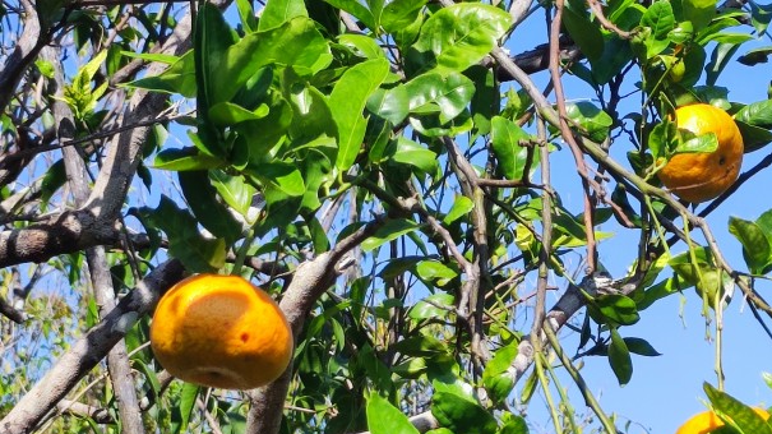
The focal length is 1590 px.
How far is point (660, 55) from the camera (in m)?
0.96
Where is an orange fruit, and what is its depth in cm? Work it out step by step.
Location: (221, 333)
Endpoints: (152, 317), (292, 350)
Size in pixels = sqrt((292 - 152)^2 + (350 - 317)^2) = 144 px
Physical size ≈ 6.7 cm
Distance = focal length * physical size / size in pixels = 1590 * 6.7 / 144 = 74.0 cm
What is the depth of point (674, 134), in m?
0.88
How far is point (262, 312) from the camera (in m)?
0.74
